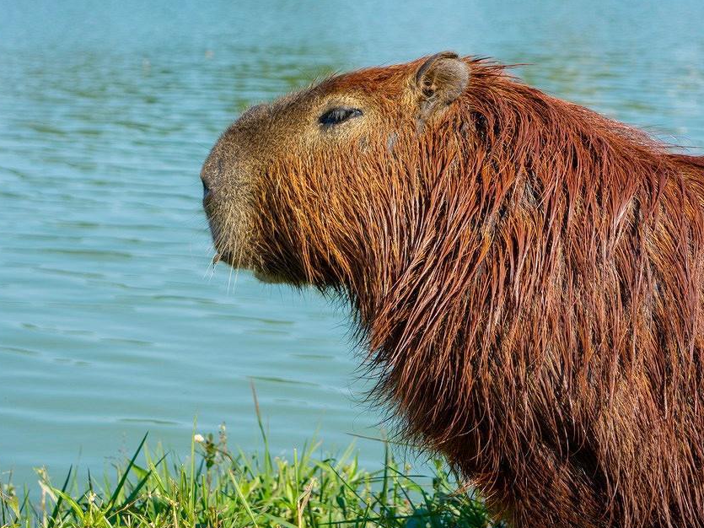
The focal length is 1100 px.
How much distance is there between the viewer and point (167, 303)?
696 cm

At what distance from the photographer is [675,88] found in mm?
14206

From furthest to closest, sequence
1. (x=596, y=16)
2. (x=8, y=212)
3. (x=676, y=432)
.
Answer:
(x=596, y=16)
(x=8, y=212)
(x=676, y=432)

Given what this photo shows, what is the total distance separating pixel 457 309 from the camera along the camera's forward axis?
2.43 metres

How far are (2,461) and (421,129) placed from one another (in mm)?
3120

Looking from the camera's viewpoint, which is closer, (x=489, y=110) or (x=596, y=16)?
(x=489, y=110)

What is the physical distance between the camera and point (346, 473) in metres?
3.99

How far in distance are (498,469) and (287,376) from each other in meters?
3.58

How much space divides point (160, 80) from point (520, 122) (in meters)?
13.7

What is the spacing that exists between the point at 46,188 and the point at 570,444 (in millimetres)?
7879

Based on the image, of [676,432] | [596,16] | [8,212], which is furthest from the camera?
[596,16]

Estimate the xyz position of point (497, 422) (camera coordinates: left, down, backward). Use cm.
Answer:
(-32, 35, -240)

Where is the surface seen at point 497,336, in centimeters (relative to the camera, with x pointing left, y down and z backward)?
(-32, 16, -239)

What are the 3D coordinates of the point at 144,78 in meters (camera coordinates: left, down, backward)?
(2.97, -2.67, -15.95)

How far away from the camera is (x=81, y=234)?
8.24m

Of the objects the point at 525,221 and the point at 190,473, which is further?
the point at 190,473

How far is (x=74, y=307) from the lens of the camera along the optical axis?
6.88 meters

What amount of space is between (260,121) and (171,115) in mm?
10257

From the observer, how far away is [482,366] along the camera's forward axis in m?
2.38

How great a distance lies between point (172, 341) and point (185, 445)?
4.41 feet

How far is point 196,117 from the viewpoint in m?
12.6

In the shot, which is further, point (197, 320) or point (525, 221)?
point (197, 320)

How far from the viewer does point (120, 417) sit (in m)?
5.42
